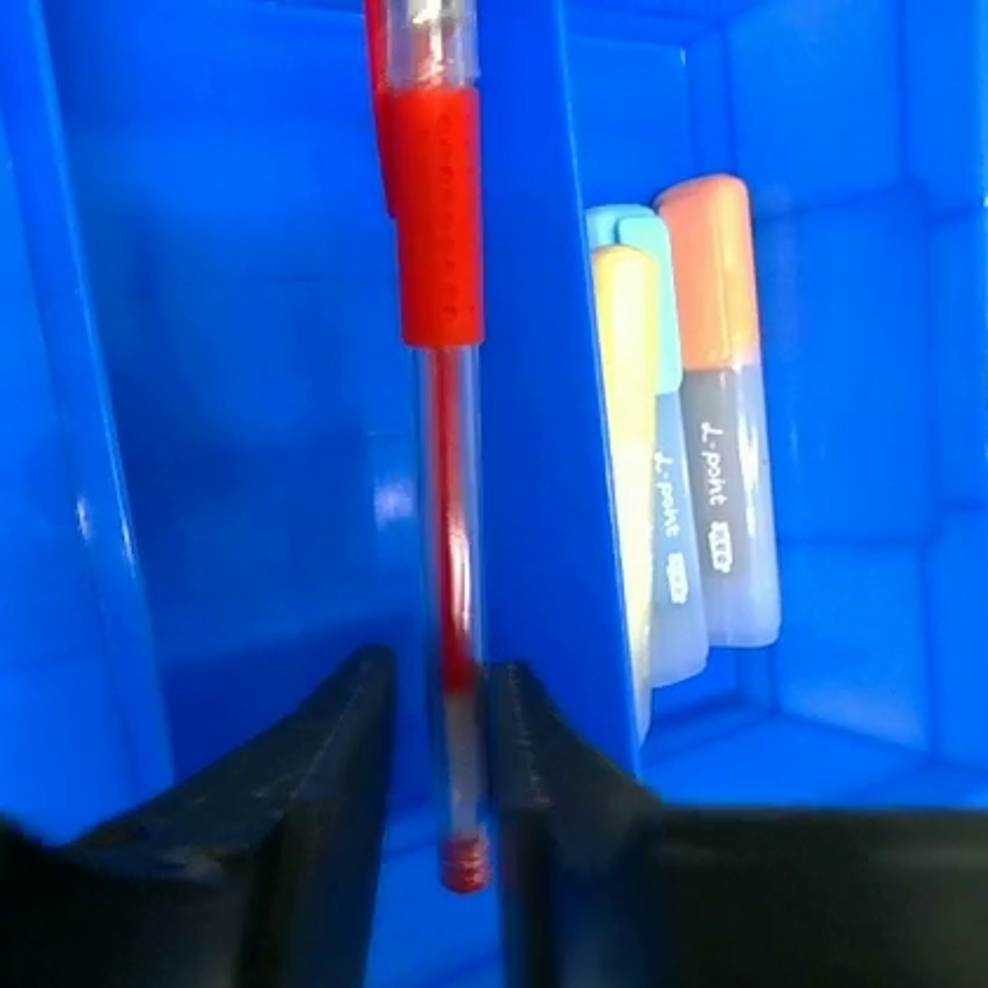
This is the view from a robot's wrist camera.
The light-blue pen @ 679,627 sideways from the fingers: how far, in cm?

Right 5.7 cm

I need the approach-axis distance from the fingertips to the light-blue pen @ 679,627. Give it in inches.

2.1 in

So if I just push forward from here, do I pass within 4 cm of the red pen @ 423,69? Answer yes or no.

No

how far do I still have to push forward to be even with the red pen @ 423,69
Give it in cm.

3.0 cm

